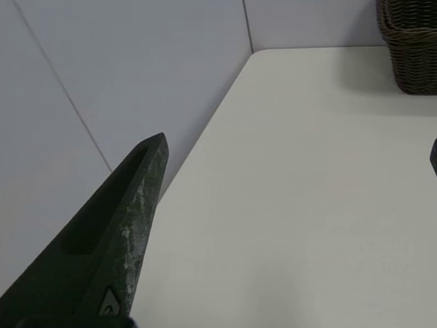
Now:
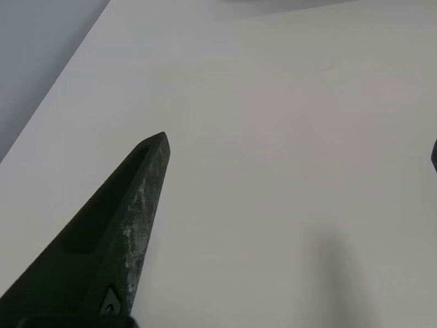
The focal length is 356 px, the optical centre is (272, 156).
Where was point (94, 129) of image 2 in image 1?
[225, 201]
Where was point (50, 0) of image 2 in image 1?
[203, 73]
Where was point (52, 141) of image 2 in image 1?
[191, 203]
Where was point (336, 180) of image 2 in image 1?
[427, 314]
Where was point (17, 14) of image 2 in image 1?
[181, 88]
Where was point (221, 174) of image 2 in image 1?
[327, 277]
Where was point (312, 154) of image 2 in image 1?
[409, 281]
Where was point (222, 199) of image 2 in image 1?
[326, 303]
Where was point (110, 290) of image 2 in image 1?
on the gripper
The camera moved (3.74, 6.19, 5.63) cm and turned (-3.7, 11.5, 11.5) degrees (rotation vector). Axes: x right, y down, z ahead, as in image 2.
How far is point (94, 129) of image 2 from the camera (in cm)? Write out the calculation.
In image 1: (225, 201)
Lens distortion: small
Corrected for the turn = (225, 201) rotated by (3.7, -11.5, -11.5) degrees = (159, 196)
Parallax in y = 196 − 129 = 67 px
Pixels from centre = 196 − 156 = 40 px
Depth = (focal length × move down − pixels from centre × move ahead) / parallax = (356 × 6.19 − 40 × 5.63) / 67 = (2203.64 − 225.2) / 67 = 1978.44 / 67 = 29.5 cm
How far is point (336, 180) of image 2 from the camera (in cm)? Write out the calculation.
In image 1: (427, 314)
Lens distortion: small
Corrected for the turn = (427, 314) rotated by (3.7, -11.5, -11.5) degrees = (369, 254)
Parallax in y = 254 − 180 = 74 px
Pixels from centre = 254 − 156 = 98 px
Depth = (focal length × move down − pixels from centre × move ahead) / parallax = (356 × 6.19 − 98 × 5.63) / 74 = (2203.64 − 551.74) / 74 = 1651.9 / 74 = 22.3 cm
